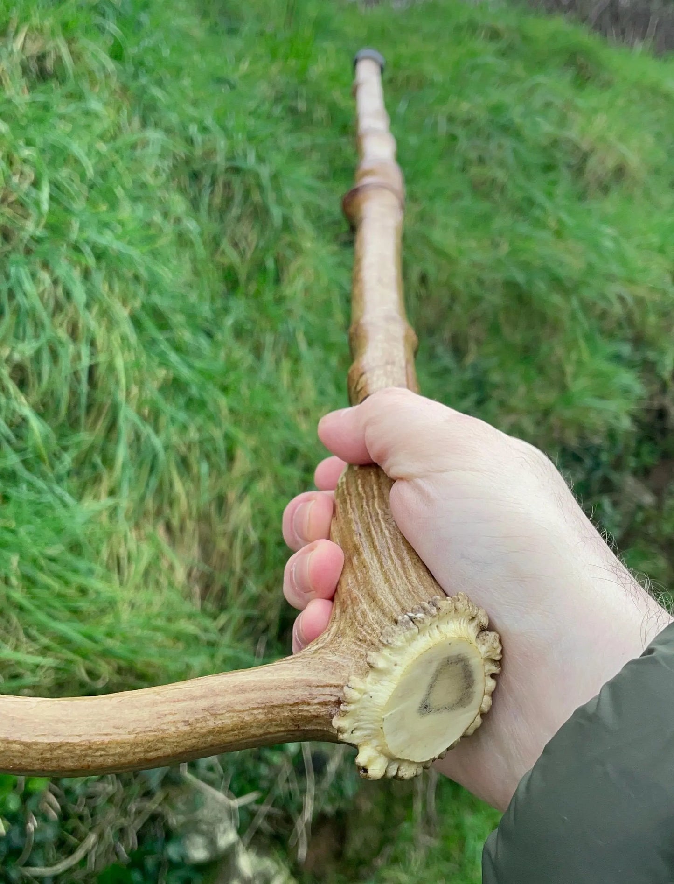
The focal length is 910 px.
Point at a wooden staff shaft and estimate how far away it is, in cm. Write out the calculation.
Pixel: (378, 249)
Endpoints: (367, 50), (381, 386)
Size in pixels = sqrt((381 - 367)^2 + (386 - 50)^2) = 336 px
Actual size: about 22.0 cm
Distance from the camera = focal length * actual size / size in pixels = 910 * 22.0 / 336 = 59.6 cm
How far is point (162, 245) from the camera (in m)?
0.603
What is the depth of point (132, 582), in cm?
53.4
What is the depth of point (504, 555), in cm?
43.8
